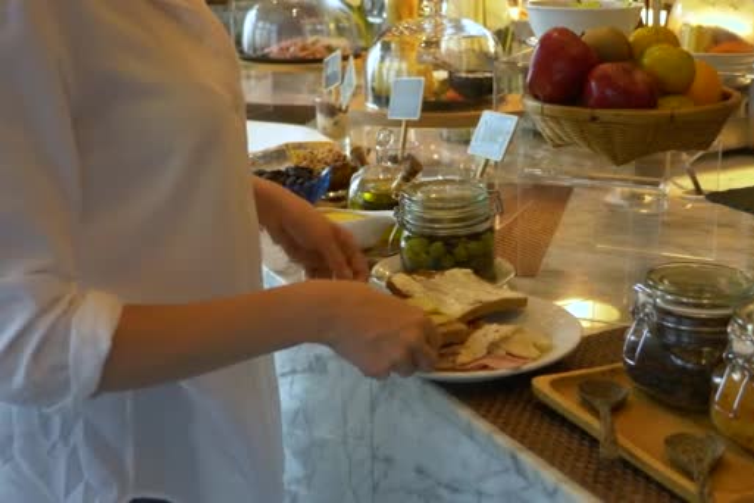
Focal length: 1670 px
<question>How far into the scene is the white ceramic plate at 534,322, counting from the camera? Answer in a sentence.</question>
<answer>Seen from the camera, the white ceramic plate at 534,322 lies at a depth of 163.6cm.</answer>
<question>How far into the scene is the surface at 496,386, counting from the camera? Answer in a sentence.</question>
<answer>Seen from the camera, the surface at 496,386 lies at a depth of 155.2cm.</answer>
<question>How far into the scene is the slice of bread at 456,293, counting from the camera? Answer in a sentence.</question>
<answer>Seen from the camera, the slice of bread at 456,293 lies at a depth of 163.8cm.</answer>
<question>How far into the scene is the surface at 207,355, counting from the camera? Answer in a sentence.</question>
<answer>Seen from the camera, the surface at 207,355 lies at a depth of 129.8cm.</answer>
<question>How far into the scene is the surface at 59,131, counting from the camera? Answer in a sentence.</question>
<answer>Seen from the camera, the surface at 59,131 lies at a depth of 127.4cm.</answer>
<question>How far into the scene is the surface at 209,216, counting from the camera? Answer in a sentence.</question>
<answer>Seen from the camera, the surface at 209,216 lies at a depth of 140.8cm.</answer>
